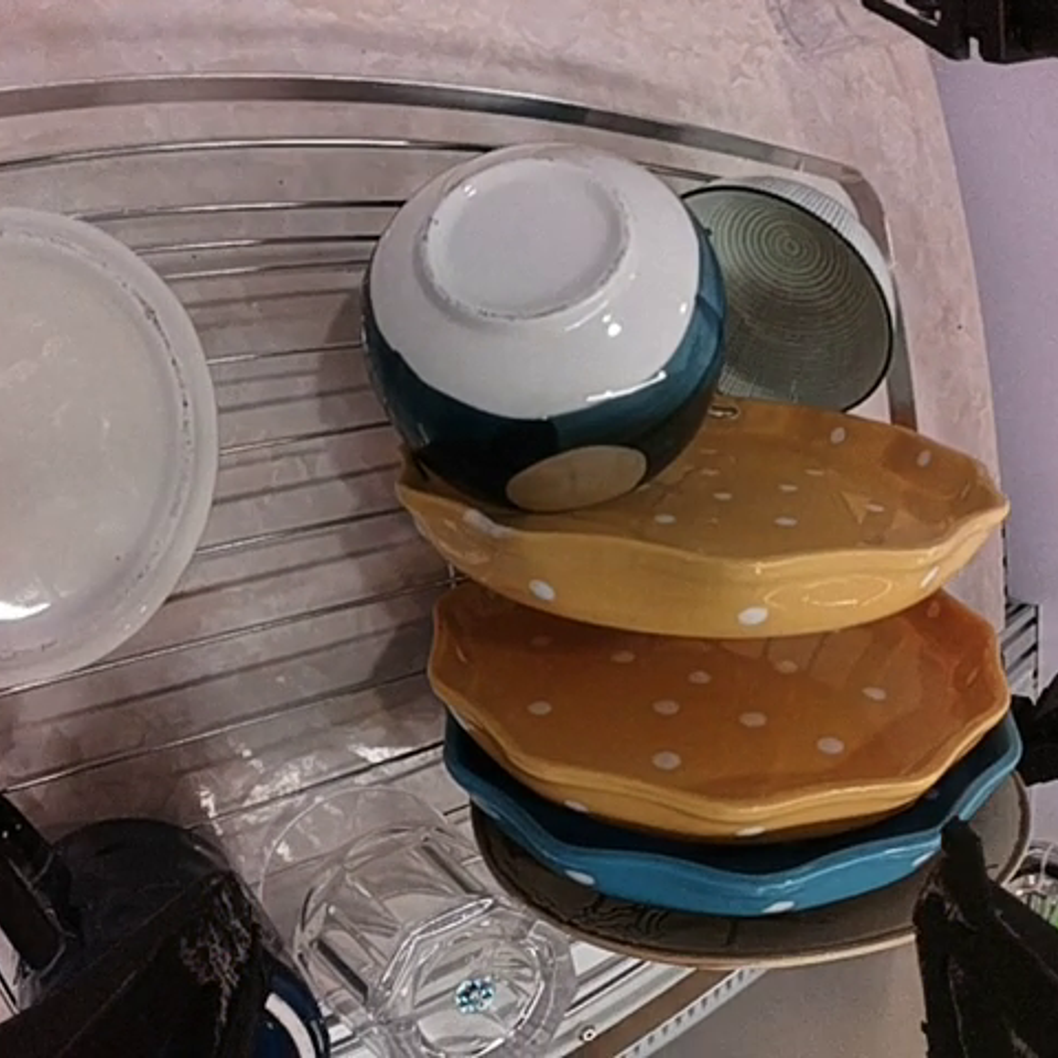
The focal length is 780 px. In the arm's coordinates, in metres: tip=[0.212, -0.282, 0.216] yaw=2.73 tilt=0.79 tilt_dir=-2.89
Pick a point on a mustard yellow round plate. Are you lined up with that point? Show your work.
Mustard yellow round plate: pixel (710, 739)
Going straight down, the gripper lands at: (219, 678)
Offset right in the picture ≈ 0.092 m
Offset up in the picture ≈ -0.007 m
Picture right, in the arm's axes = (cos(yaw), sin(yaw)) = (cos(2.73), sin(2.73)) = (-0.916, 0.400)
Picture up, in the arm's axes = (-sin(yaw), cos(yaw)) = (-0.400, -0.916)
Move = offset right × picture right + offset up × picture up = 0.092 × (-0.916, 0.400) + (-0.007) × (-0.400, -0.916) = (-0.081, 0.043) m
Goal = tip + move = (0.212, -0.282) + (-0.081, 0.043) = (0.131, -0.239) m
Distance to move = √((-0.081)² + 0.043²) = 0.092 m
Lined up (within 0.02 m)? 0.092 ≥ 0.02, so no
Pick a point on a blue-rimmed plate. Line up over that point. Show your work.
Blue-rimmed plate: pixel (794, 876)
Going straight down, the gripper lands at: (219, 678)
Offset right in the picture ≈ 0.083 m
Offset up in the picture ≈ -0.033 m
Picture right, in the arm's axes = (cos(yaw), sin(yaw)) = (cos(2.73), sin(2.73)) = (-0.916, 0.400)
Picture up, in the arm's axes = (-sin(yaw), cos(yaw)) = (-0.400, -0.916)
Move = offset right × picture right + offset up × picture up = 0.083 × (-0.916, 0.400) + (-0.033) × (-0.400, -0.916) = (-0.063, 0.063) m
Goal = tip + move = (0.212, -0.282) + (-0.063, 0.063) = (0.149, -0.219) m
Distance to move = √((-0.063)² + 0.063²) = 0.089 m
Lined up before moving (within 0.02 m)? 0.089 ≥ 0.02, so no
